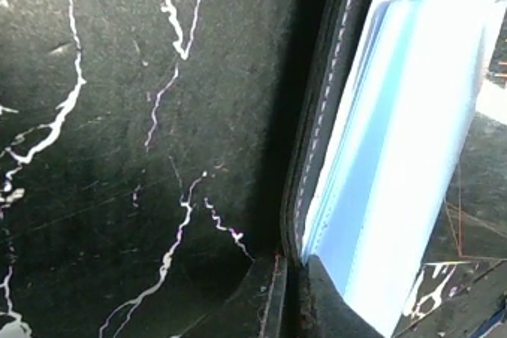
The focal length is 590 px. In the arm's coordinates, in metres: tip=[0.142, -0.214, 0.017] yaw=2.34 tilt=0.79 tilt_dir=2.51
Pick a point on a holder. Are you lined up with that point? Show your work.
Holder: pixel (323, 81)
Going straight down, the gripper lands at: (279, 254)
Gap right in the picture: about 0.008 m
Gap up in the picture: about 0.052 m
Picture right, in the arm's axes = (cos(yaw), sin(yaw)) = (cos(2.34), sin(2.34)) = (-0.696, 0.718)
Picture up, in the arm's axes = (-sin(yaw), cos(yaw)) = (-0.718, -0.696)
Move = gap right * picture right + gap up * picture up = 0.008 * (-0.696, 0.718) + 0.052 * (-0.718, -0.696) = (-0.043, -0.030) m
Target = tip + move = (0.142, -0.214) + (-0.043, -0.030) = (0.099, -0.244) m
Distance to move = sqrt((-0.043)^2 + (-0.030)^2) = 0.052 m
Lined up (within 0.02 m)? 0.052 >= 0.02, so no
